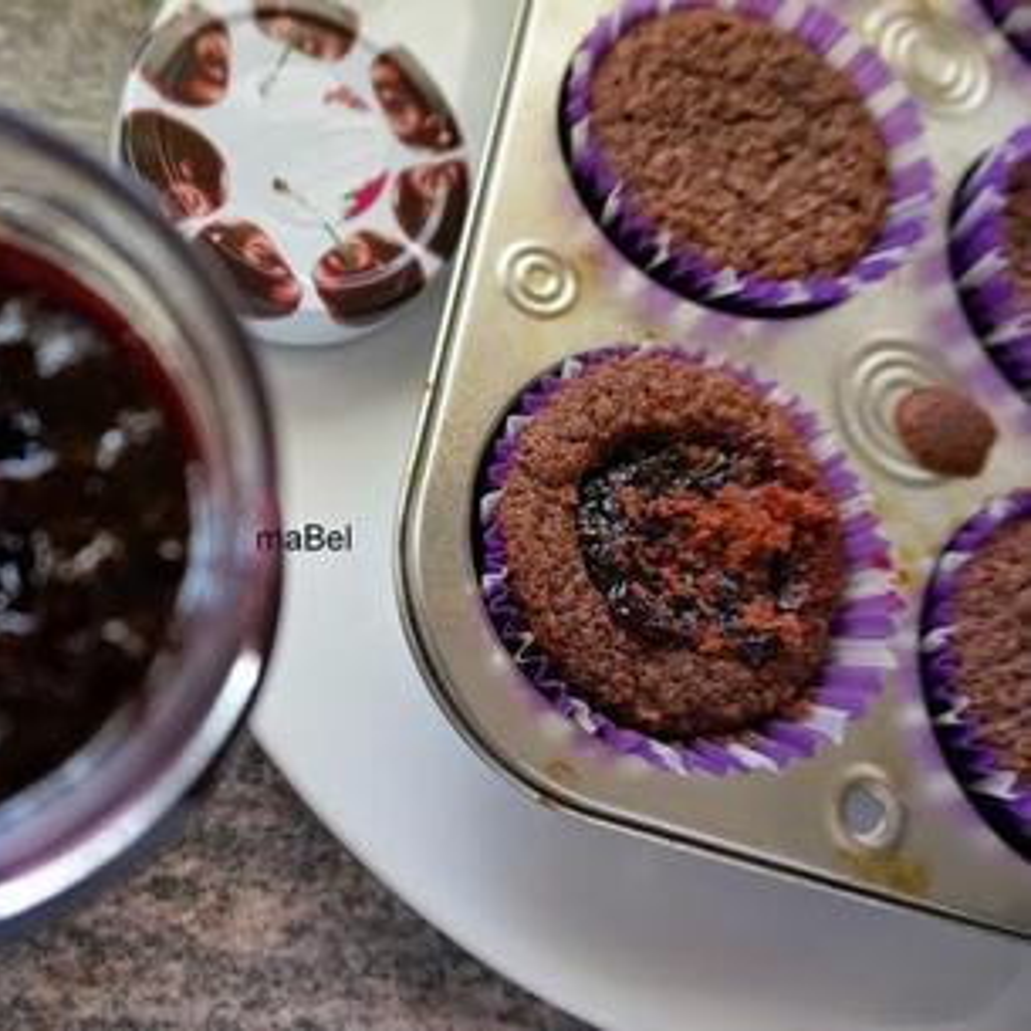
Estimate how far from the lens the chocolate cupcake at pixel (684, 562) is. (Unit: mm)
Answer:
396
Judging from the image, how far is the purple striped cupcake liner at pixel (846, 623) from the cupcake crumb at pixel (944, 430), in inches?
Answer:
1.4
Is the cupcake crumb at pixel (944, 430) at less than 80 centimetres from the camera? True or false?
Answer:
true
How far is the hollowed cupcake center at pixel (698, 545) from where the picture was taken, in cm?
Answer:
39.6
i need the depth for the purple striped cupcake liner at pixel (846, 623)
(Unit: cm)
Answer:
40.3
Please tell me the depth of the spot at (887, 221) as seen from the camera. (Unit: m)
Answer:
0.422
